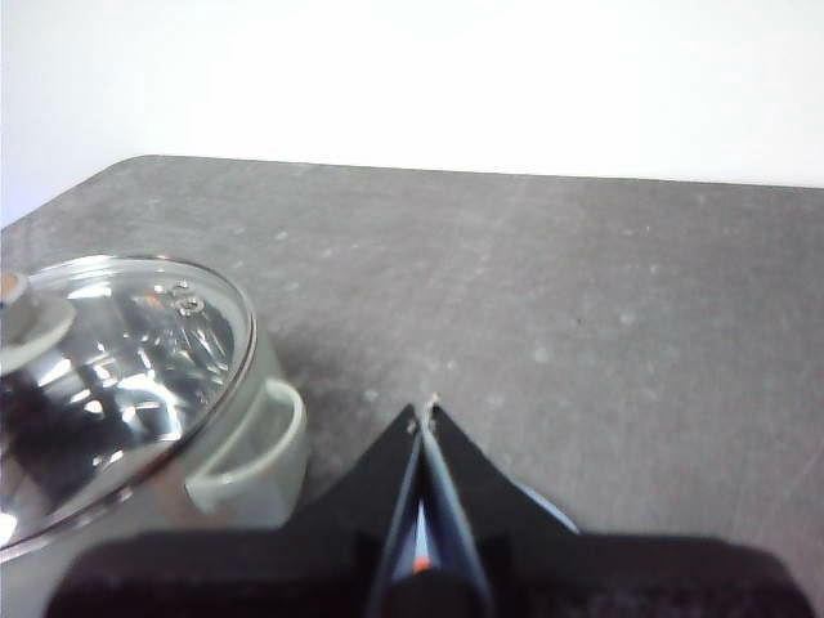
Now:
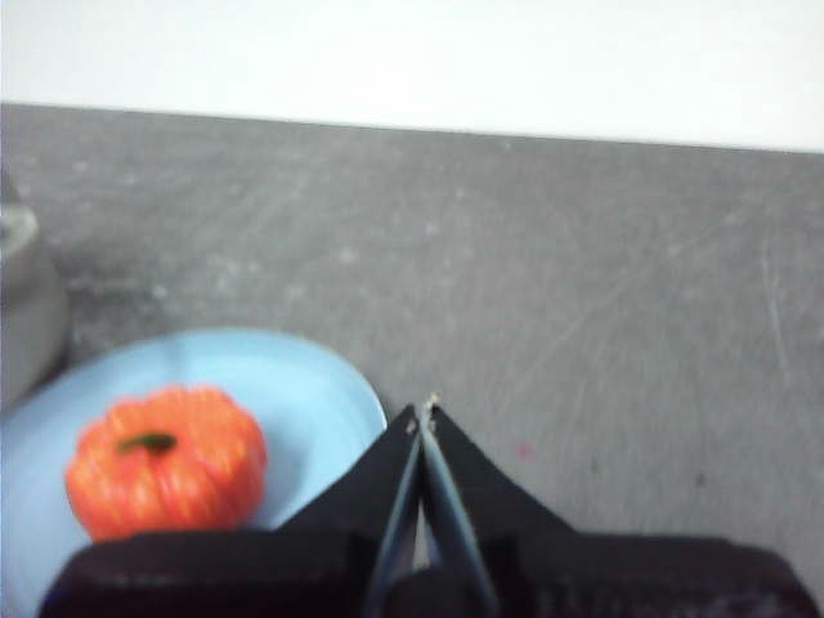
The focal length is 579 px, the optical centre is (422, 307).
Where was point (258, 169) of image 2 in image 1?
[440, 237]
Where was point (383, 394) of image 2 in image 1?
hidden
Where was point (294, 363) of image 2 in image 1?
hidden
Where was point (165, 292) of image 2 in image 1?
[375, 395]
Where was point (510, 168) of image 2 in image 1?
[709, 229]
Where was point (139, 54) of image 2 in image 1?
[324, 112]
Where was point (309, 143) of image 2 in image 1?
[486, 200]
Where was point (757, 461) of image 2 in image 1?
out of view
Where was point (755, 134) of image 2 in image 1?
out of view
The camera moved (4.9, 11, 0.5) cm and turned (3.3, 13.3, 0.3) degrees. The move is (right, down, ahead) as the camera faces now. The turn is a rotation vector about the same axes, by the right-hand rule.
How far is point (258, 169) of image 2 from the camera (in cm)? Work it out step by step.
Same point in image 1: (440, 237)
Lens distortion: small
With the camera's turn undone = (440, 237) rotated by (-3.3, -13.3, -0.3) degrees = (304, 270)
Shift in y = 270 − 169 = 101 px
Pixels from centre = 270 − 307 = -37 px
Depth = (focal length × move down − pixels from centre × move ahead) ÷ shift = (579 × 11 − (-37) × 0.5) ÷ 101 = (6369 − (-18.5)) ÷ 101 = 6387.5 ÷ 101 = 63.2 cm
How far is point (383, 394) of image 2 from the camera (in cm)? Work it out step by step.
Same point in image 1: hidden, so can't triangulate
Depth ≈ 35.1 cm
